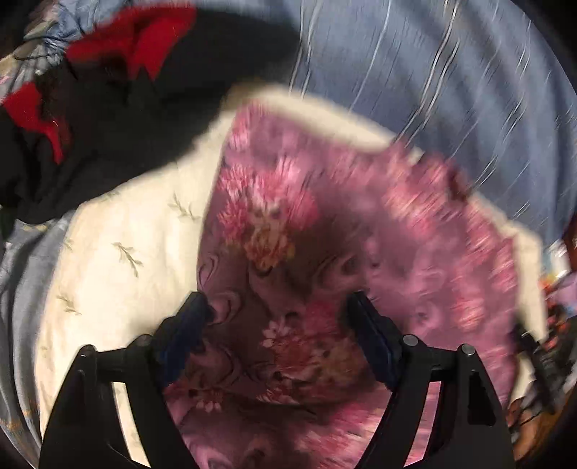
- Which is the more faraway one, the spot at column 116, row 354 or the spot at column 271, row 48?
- the spot at column 271, row 48
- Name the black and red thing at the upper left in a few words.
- A piece of black and red fabric
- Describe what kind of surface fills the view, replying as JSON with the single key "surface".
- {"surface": "a layer of assorted fabrics"}
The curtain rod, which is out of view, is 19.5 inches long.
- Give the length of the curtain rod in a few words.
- 19.5 inches
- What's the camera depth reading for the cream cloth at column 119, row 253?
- 4.7 inches
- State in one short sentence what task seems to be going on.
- The gripper seems to be handling or folding a piece of cloth.
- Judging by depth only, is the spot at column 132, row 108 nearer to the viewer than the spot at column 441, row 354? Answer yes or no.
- no
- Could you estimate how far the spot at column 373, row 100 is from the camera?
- 7.7 inches
